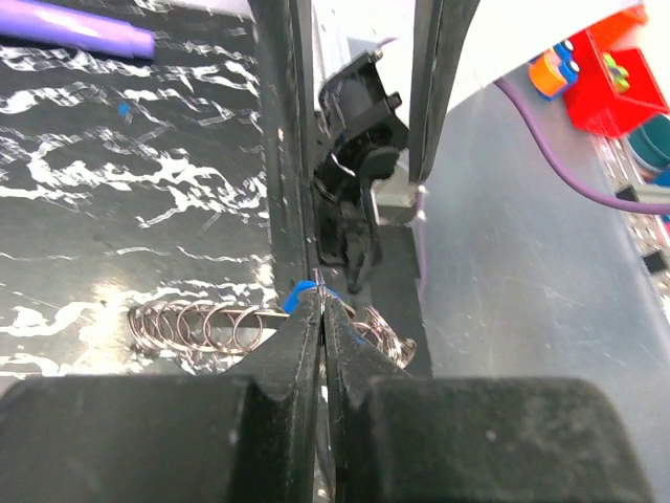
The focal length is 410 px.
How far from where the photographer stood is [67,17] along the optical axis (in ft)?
1.34

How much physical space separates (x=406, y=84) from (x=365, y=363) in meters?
0.28

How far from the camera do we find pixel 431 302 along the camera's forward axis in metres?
0.45

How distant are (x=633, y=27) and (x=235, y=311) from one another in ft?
8.31

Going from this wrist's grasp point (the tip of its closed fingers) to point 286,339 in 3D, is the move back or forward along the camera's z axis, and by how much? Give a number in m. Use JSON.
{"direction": "back", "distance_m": 0.050}

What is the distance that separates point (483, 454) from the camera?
0.03 metres

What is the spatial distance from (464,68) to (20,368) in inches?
16.00

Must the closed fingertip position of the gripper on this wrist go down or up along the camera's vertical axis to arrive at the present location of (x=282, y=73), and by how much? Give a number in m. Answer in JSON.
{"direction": "up", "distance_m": 0.066}

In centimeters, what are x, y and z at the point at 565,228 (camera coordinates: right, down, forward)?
(33.0, -3.6, 56.2)

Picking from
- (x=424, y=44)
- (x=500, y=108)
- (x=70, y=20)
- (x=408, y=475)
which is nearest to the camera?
(x=408, y=475)

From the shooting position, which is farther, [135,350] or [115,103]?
[115,103]

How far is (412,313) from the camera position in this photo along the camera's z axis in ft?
1.42

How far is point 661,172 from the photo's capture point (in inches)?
63.58

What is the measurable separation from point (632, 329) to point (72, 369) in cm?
63.0

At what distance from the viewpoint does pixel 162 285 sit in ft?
1.19

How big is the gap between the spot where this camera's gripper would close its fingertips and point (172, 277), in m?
0.26

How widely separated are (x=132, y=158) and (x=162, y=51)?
0.15 m

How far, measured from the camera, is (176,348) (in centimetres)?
34.4

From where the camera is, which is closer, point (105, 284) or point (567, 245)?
point (105, 284)

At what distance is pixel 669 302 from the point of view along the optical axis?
22.42 inches

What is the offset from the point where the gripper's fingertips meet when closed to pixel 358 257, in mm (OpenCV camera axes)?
(34, -16, 279)

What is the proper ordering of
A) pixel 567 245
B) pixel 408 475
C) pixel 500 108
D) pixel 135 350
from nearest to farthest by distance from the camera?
pixel 408 475 < pixel 135 350 < pixel 567 245 < pixel 500 108

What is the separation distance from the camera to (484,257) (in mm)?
494

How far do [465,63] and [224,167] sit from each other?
25.1cm

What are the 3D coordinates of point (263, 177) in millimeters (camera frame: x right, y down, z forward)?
(-69, -83, 442)

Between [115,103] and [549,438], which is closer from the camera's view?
[549,438]

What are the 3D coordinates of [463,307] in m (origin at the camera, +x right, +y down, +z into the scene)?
(0.151, 0.058, 0.455)
